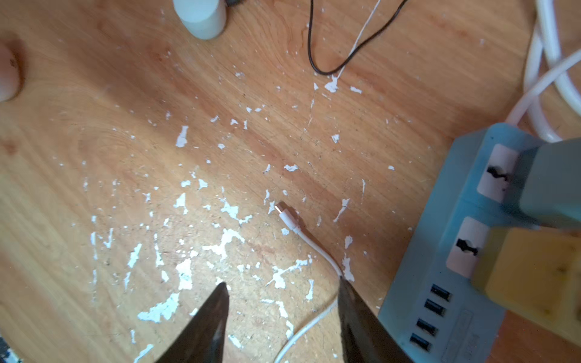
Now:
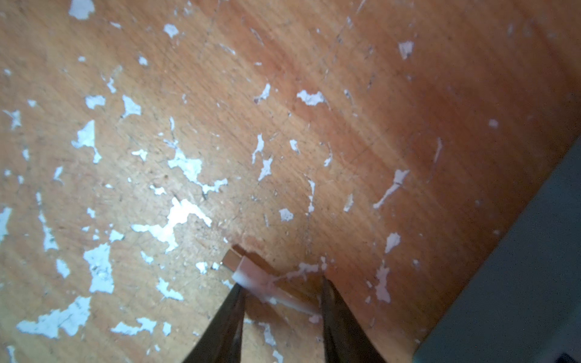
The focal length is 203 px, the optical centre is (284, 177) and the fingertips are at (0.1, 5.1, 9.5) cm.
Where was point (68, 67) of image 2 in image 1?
[174, 169]
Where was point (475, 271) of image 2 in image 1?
[403, 255]
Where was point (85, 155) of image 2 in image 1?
[179, 211]
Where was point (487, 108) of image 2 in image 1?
[385, 160]
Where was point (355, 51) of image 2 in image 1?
[310, 142]
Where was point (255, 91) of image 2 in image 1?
[262, 168]
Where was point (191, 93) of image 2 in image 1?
[231, 173]
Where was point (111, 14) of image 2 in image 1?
[194, 143]
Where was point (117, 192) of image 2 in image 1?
[195, 229]
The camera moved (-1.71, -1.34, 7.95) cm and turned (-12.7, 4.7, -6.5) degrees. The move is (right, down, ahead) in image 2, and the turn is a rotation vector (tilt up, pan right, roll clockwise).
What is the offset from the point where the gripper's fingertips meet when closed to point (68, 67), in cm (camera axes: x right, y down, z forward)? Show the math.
In image 1: (174, 169)
Lens distortion: small
Corrected for the turn = (174, 169) rotated by (12.7, -4.7, 6.5) degrees = (151, 106)
Parallax in x = 151 - 68 = 83 px
Pixels from centre = 151 - 284 = -133 px
Depth = (focal length * move right - pixels from centre * move ahead) / parallax = (203 * (-1.71) - (-133) * 7.95) / 83 = (-347.13 - (-1057.35)) / 83 = 710.22 / 83 = 8.6 cm
Right of the camera: about -9.1 cm
Down from the camera: about -4.3 cm
Offset = (right, down, depth) - fingertips = (-9.1, -4.3, 8.6) - (0.1, 5.1, 9.5) = (-9.2, -9.4, -0.9) cm
Between the fingers? no
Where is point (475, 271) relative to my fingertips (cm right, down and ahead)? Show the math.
In image 1: (403, 255)
Lens distortion: small
Corrected for the turn = (403, 255) rotated by (12.7, -4.7, 6.5) degrees = (369, 215)
Parallax in x = 369 - 475 = -106 px
Pixels from centre = 369 - 284 = 85 px
Depth = (focal length * move right - pixels from centre * move ahead) / parallax = (203 * (-1.71) - 85 * 7.95) / (-106) = (-347.13 - 675.75) / (-106) = -1022.88 / (-106) = 9.6 cm
Right of the camera: about 9.1 cm
Down from the camera: about 4.2 cm
Offset = (right, down, depth) - fingertips = (9.1, 4.2, 9.6) - (0.1, 5.1, 9.5) = (9.0, -0.9, 0.1) cm
Between the fingers? no
